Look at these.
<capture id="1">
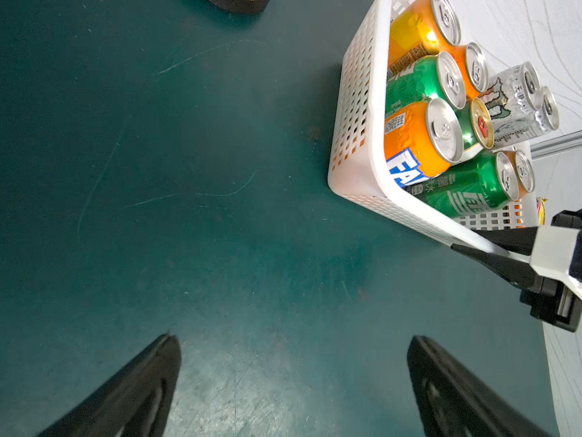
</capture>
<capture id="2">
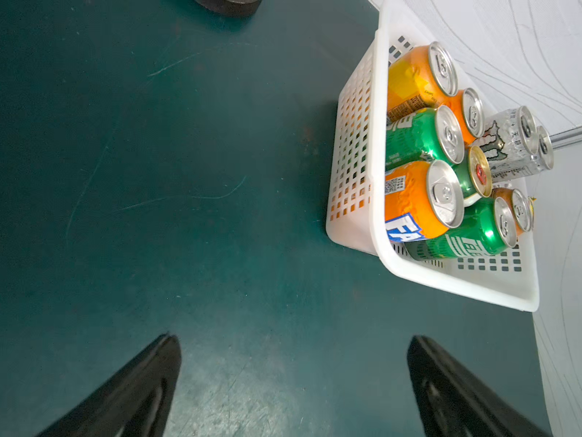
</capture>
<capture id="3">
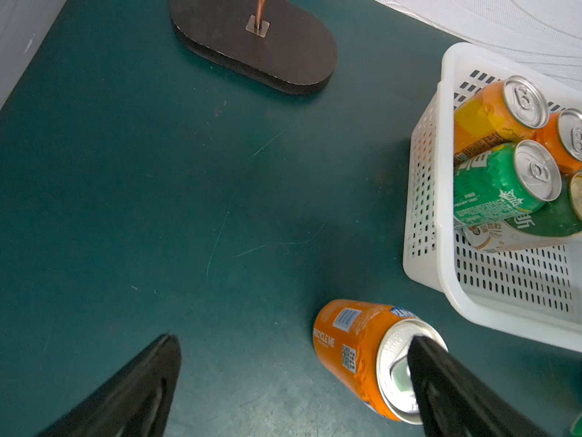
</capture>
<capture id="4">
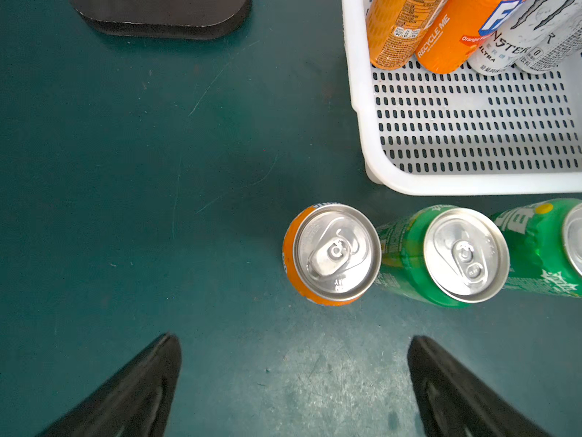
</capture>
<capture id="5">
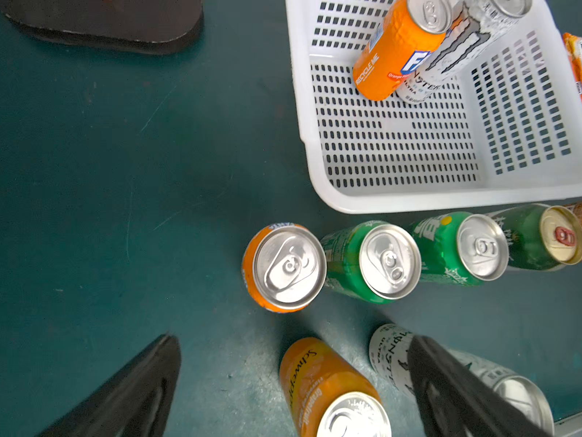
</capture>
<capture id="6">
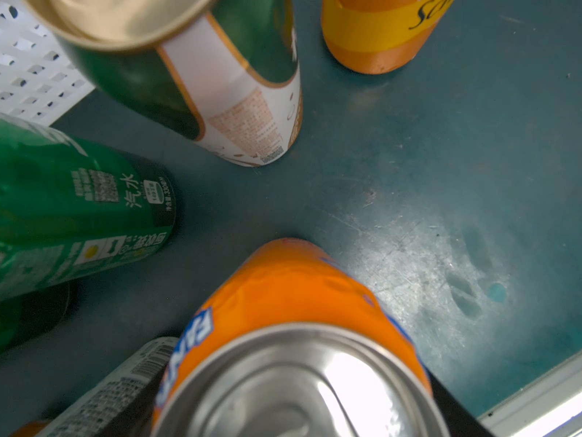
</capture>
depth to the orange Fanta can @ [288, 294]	57 mm
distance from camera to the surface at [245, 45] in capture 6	61 mm
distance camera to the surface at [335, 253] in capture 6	159 mm
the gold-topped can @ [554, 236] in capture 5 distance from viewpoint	232 mm
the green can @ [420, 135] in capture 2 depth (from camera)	218 mm
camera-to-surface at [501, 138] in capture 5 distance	341 mm
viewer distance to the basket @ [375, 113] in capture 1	192 mm
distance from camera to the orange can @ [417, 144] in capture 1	207 mm
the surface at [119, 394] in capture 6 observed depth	118 mm
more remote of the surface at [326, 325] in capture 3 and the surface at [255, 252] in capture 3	the surface at [255, 252] in capture 3
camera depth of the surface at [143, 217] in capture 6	134 mm
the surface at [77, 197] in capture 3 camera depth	235 mm
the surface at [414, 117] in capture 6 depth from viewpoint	152 mm
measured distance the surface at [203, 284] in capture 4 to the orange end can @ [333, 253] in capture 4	161 mm
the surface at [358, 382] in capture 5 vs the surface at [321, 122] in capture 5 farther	the surface at [321, 122] in capture 5
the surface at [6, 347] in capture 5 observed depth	225 mm
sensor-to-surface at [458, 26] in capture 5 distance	245 mm
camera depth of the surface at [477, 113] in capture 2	274 mm
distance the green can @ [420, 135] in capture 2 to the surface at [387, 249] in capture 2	113 mm
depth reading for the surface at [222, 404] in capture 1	195 mm
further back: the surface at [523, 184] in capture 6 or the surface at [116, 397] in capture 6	the surface at [523, 184] in capture 6
